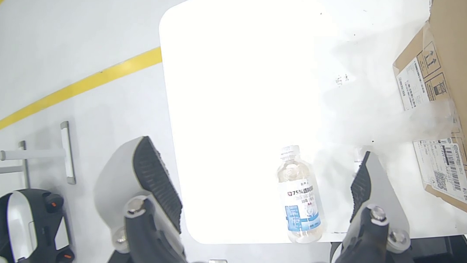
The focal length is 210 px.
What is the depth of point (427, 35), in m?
0.23
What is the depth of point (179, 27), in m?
0.51
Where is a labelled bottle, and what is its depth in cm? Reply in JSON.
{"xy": [299, 195], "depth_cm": 37.0}
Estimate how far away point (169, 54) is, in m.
0.52
